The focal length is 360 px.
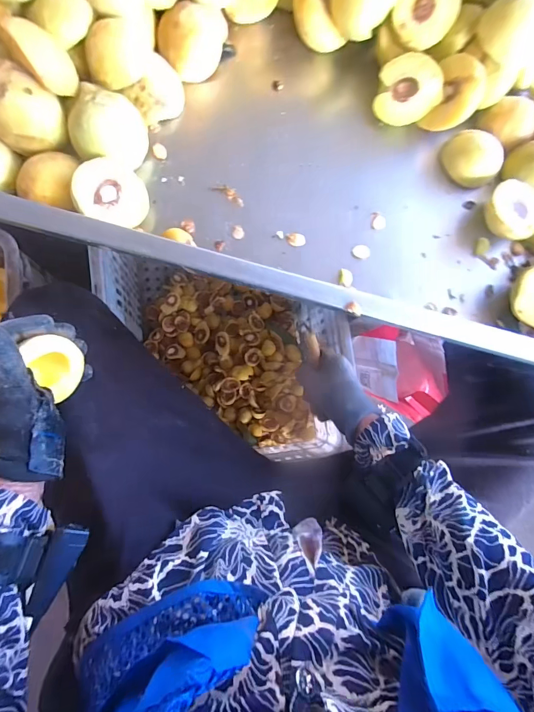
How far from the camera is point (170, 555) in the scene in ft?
1.085

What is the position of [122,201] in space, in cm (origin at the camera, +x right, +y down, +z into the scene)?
(-13.9, -14.9, 34.8)

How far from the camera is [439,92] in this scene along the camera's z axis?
39.5cm

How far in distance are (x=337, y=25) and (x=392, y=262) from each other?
0.261m

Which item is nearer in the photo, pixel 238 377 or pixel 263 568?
pixel 263 568

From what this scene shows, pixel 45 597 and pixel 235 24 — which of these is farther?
pixel 235 24

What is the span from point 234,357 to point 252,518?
14.72 inches

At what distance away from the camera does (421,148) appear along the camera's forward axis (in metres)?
0.441

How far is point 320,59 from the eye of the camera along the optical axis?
444 millimetres

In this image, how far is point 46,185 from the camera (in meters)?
0.334

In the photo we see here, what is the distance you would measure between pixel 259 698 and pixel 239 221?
0.395 m

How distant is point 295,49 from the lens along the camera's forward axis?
0.440m

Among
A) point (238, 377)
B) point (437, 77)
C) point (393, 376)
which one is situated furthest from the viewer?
point (238, 377)

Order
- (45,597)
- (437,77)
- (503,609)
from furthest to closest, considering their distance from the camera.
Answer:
(437,77)
(45,597)
(503,609)

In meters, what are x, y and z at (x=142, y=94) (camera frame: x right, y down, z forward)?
(-0.126, -0.263, 0.362)

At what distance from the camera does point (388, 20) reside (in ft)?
1.285

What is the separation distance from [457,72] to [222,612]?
0.576 m

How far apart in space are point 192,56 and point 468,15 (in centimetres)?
29.2

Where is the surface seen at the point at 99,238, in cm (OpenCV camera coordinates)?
(-15.2, -10.6, 32.7)

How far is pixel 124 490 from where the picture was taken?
0.352 metres

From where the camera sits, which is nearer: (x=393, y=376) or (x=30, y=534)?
(x=30, y=534)

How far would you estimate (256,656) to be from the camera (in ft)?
0.750

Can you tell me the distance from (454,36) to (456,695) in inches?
22.28
